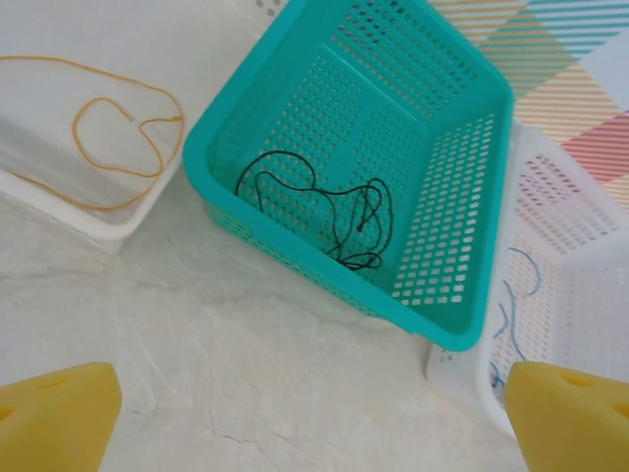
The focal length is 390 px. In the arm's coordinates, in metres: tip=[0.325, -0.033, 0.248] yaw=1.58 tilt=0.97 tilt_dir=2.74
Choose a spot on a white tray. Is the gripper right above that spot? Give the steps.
White tray: pixel (59, 40)
Spot straight below the gripper: (151, 394)
Error right in the image ≈ -0.115 m
Error up in the image ≈ 0.271 m
Image right, in the arm's axes = (cos(yaw), sin(yaw)) = (cos(1.58), sin(1.58)) = (-0.009, 1.000)
Image up, in the arm's axes = (-sin(yaw), cos(yaw)) = (-1.000, -0.009)
Move = error right × image right + error up × image up = -0.115 × (-0.009, 1.000) + 0.271 × (-1.000, -0.009) = (-0.270, -0.117) m
Goal = tip + move = (0.325, -0.033) + (-0.270, -0.117) = (0.055, -0.150) m
Distance to move = √((-0.270)² + (-0.117)²) = 0.294 m
Lined up (within 0.02 m)? 0.294 ≥ 0.02, so no
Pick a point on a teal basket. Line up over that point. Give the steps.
Teal basket: pixel (447, 226)
Spot straight below the gripper: (151, 394)
Error right in the image ≈ 0.248 m
Error up in the image ≈ 0.157 m
Image right, in the arm's axes = (cos(yaw), sin(yaw)) = (cos(1.58), sin(1.58)) = (-0.009, 1.000)
Image up, in the arm's axes = (-sin(yaw), cos(yaw)) = (-1.000, -0.009)
Move = error right × image right + error up × image up = 0.248 × (-0.009, 1.000) + 0.157 × (-1.000, -0.009) = (-0.159, 0.247) m
Goal = tip + move = (0.325, -0.033) + (-0.159, 0.247) = (0.166, 0.214) m
Distance to move = √((-0.159)² + 0.247²) = 0.294 m
Already lined up (within 0.02 m)? 0.294 ≥ 0.02, so no
